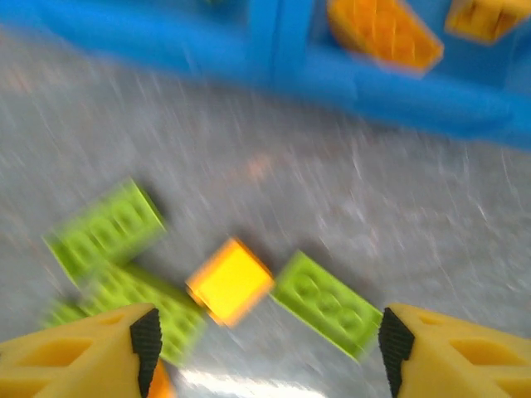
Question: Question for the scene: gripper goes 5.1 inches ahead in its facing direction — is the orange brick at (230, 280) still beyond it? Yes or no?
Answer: no

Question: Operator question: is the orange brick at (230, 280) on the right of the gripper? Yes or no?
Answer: no

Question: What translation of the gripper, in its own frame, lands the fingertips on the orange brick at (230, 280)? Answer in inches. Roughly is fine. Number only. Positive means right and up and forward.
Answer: [-1, -2, 3]

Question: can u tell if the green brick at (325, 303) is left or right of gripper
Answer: right

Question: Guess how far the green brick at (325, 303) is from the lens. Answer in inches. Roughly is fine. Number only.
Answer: 8

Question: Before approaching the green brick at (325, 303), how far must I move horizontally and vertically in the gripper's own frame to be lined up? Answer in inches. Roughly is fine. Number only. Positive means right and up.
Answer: [1, -3]

